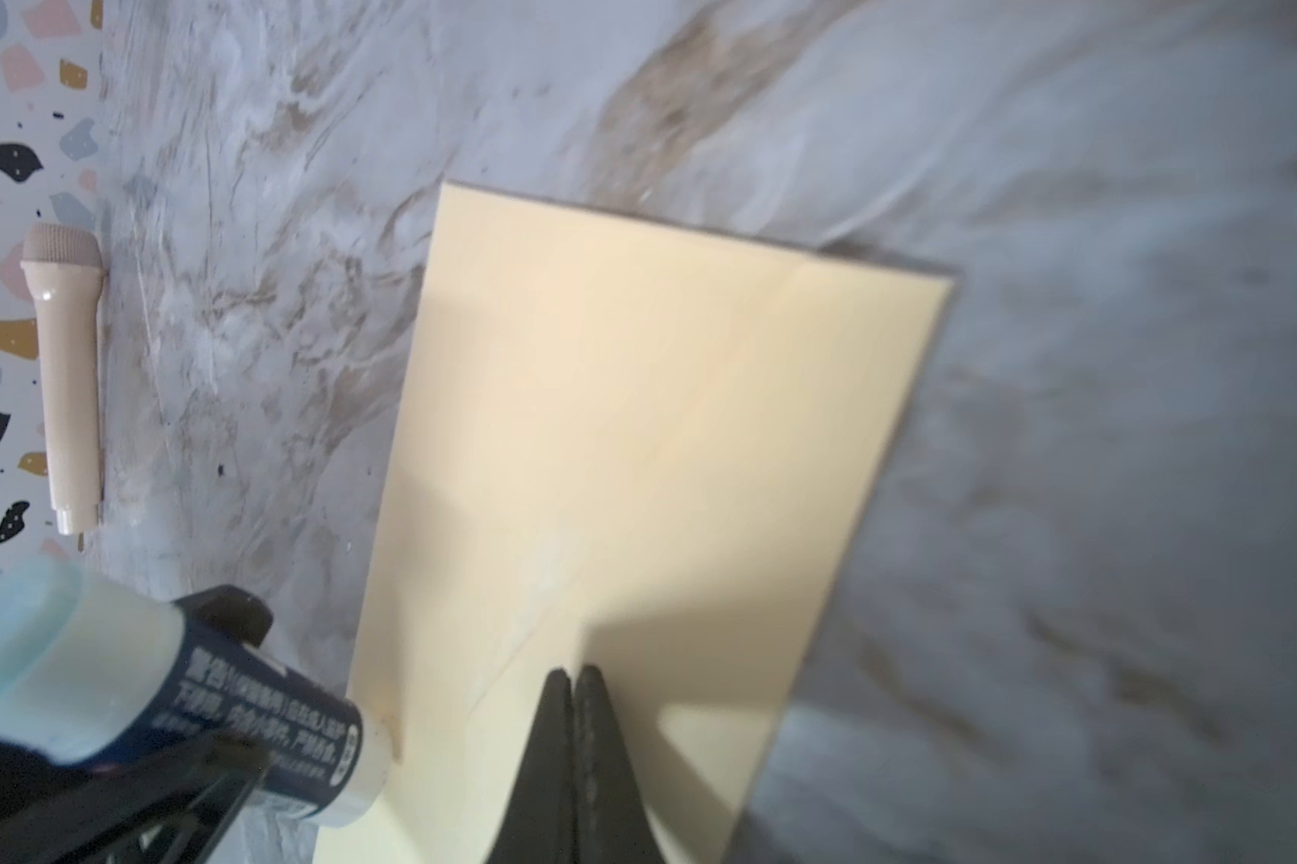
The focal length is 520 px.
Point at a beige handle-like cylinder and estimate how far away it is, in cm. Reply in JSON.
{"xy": [62, 283], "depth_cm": 40.2}
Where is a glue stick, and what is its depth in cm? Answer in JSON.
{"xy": [73, 668], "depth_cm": 8.0}
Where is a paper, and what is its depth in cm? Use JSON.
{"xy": [658, 385], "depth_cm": 8.9}
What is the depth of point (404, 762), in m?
0.14
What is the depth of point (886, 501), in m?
0.07
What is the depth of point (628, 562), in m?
0.09
